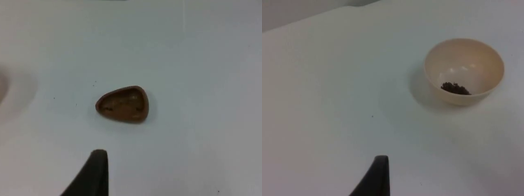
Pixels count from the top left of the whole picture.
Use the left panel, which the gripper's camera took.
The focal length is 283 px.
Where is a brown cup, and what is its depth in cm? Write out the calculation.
Position in the image: (123, 104)
Endpoints: (95, 104), (148, 104)
Size in the image = 148 - 95 = 53 px
True size ≈ 9.4 cm
Distance from the camera = focal length · true size / size in the image = 283 · 9.4 / 53 = 50.2 cm
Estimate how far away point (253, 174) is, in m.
0.436
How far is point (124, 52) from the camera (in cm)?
63.1
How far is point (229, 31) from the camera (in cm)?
67.3
